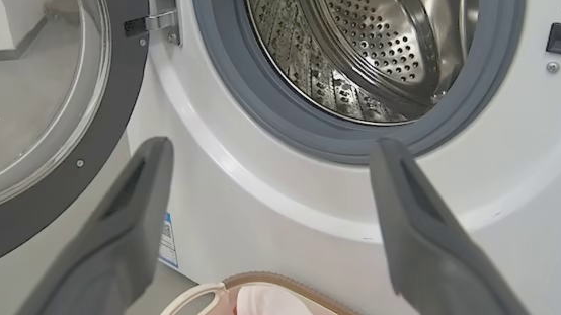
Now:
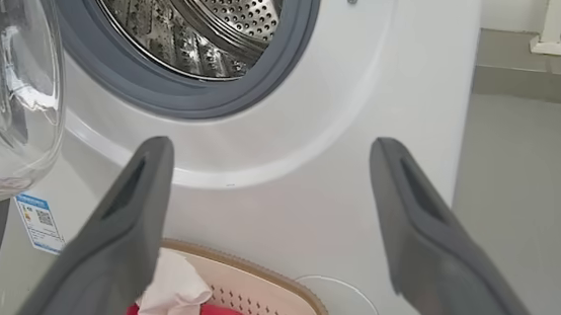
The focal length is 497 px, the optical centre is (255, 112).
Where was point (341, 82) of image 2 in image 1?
[520, 154]
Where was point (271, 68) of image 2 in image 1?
[442, 123]
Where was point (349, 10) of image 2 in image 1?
[547, 77]
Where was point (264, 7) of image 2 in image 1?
[408, 47]
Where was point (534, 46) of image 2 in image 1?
out of view
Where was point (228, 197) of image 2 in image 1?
[361, 249]
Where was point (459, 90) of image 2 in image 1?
out of view
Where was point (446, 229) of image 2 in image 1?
on the gripper
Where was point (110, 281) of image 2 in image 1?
on the gripper
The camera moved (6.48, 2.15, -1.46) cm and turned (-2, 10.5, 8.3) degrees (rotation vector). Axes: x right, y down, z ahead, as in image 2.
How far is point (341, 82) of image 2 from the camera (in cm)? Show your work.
Match in image 1: (520, 154)
Lens distortion: small
Without the rotation = (520, 154) rotated by (2, -10.5, -8.3) degrees = (414, 105)
Shift in x = 414 - 341 = 73 px
Pixels from centre = 414 - 255 = 159 px
Depth = (focal length * move right - pixels from centre * move ahead) / shift = (497 * 6.48 - 159 * (-1.46)) / 73 = (3220.56 - (-232.14)) / 73 = 3452.7 / 73 = 47.3 cm
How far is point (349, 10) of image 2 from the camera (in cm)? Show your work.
Match in image 1: (547, 77)
Lens distortion: small
Without the rotation = (547, 77) rotated by (2, -10.5, -8.3) degrees = (428, 31)
Shift in x = 428 - 349 = 79 px
Pixels from centre = 428 - 255 = 173 px
Depth = (focal length * move right - pixels from centre * move ahead) / shift = (497 * 6.48 - 173 * (-1.46)) / 79 = (3220.56 - (-252.58)) / 79 = 3473.14 / 79 = 44.0 cm
